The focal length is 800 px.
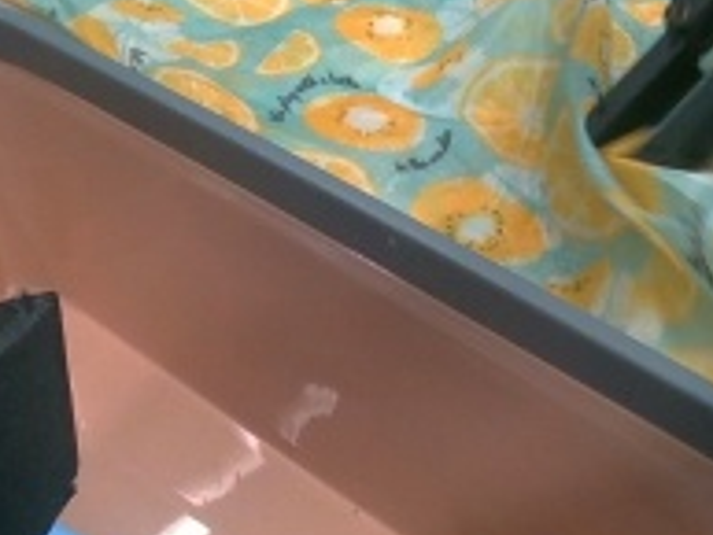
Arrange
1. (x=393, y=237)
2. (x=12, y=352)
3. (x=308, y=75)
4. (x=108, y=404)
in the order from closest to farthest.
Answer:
1. (x=12, y=352)
2. (x=393, y=237)
3. (x=108, y=404)
4. (x=308, y=75)

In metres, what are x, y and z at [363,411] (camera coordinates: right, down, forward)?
(0.002, 0.031, 0.174)

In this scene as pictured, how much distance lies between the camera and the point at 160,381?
219 mm

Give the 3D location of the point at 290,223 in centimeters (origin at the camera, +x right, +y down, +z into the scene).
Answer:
(-1.2, -0.8, 15.3)

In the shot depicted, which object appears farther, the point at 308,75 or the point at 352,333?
the point at 308,75

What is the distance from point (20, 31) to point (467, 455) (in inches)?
5.11

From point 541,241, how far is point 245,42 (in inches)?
5.73

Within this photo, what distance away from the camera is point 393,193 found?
0.873 ft

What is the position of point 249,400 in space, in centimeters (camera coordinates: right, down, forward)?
(-2.7, 3.3, 20.2)

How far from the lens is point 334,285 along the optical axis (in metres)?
0.16

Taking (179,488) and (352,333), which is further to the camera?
(179,488)

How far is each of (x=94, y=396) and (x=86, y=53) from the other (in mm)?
92

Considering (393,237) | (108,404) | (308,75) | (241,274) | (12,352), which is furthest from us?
(308,75)

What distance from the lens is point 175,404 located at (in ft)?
0.70

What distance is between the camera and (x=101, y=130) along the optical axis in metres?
0.17

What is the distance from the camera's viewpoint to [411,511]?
186 mm

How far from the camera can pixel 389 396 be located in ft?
0.54

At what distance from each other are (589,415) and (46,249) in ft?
0.49

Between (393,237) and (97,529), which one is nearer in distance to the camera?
(393,237)

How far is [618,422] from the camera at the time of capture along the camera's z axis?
0.13m

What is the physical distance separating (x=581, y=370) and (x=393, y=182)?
0.492 ft

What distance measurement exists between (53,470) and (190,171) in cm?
9.1

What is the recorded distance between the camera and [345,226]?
0.478 feet
